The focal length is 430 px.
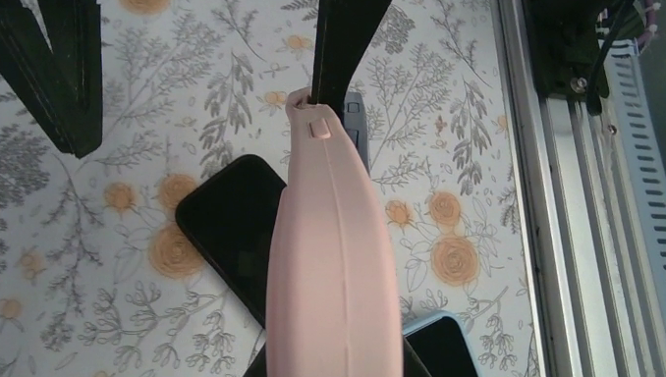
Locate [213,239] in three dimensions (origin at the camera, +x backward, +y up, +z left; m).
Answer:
(-0.286, -0.034, 0.081)

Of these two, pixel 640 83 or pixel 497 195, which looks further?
pixel 640 83

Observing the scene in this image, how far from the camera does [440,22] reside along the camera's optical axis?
396mm

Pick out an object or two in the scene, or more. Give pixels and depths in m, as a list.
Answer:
- single pink case (331, 268): 0.067 m

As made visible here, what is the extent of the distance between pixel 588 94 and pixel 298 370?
42.2 cm

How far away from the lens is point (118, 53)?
0.32 m

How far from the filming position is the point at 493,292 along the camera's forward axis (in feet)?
1.08

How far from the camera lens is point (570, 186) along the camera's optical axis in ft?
1.20

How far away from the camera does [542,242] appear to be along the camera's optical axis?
0.35 meters

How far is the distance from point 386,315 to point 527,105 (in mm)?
370

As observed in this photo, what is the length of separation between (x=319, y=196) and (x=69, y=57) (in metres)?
0.12

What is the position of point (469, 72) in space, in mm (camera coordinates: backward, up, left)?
(-385, 106, -124)

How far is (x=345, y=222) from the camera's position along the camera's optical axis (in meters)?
0.07

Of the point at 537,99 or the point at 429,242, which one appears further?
the point at 537,99

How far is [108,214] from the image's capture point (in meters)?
0.29

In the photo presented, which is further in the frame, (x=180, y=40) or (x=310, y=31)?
(x=310, y=31)

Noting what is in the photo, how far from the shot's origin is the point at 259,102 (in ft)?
1.10

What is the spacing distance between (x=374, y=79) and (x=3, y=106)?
0.28m
